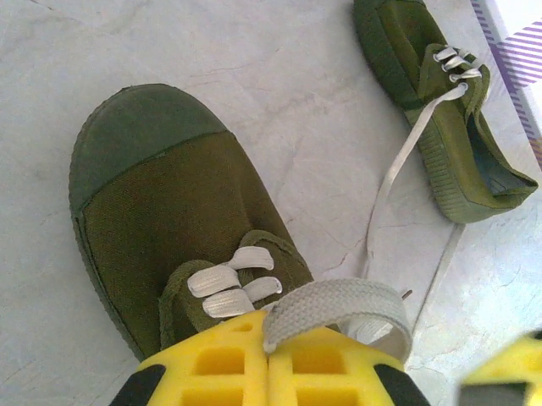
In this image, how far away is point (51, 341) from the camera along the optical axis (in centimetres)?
15.1

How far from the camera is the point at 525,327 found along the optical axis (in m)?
0.372

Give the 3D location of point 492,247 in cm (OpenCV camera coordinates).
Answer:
(25.7, 4.9, 37.4)

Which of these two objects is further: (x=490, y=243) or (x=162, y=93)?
(x=490, y=243)

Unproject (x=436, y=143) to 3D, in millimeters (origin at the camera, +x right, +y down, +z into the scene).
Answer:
(157, -56, 305)

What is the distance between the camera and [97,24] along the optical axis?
0.196 m

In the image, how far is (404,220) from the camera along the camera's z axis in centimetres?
30.3

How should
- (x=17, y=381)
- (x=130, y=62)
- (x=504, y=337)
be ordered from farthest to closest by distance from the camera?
(x=504, y=337)
(x=130, y=62)
(x=17, y=381)

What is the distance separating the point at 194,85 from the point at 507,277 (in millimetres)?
395

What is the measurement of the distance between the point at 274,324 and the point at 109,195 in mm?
108

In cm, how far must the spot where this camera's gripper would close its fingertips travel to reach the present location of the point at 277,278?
6.1

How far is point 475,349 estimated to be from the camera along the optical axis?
314 millimetres

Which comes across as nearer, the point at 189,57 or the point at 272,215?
the point at 272,215

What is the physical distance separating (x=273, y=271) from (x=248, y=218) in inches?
1.19

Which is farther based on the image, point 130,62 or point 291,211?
point 291,211

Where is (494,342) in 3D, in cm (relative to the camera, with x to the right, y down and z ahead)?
(23.2, 14.1, 33.4)

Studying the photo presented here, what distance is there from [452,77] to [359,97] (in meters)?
0.084

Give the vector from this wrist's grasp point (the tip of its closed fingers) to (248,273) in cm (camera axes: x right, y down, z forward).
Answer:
(-0.8, -0.5, 5.1)

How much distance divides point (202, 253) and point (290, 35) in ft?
0.710

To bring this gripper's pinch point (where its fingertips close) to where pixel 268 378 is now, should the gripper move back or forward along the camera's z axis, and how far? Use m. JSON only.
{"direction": "back", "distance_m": 0.033}

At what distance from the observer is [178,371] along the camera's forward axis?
0.204ft

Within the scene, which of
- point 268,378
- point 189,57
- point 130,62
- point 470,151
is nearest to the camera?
point 268,378

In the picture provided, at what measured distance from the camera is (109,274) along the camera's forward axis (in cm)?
14.0

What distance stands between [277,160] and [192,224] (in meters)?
0.108

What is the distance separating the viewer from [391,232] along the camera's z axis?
29.0 cm

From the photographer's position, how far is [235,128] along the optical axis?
0.755 ft

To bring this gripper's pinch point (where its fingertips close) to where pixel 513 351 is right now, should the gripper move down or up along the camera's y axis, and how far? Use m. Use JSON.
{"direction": "down", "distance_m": 0.019}
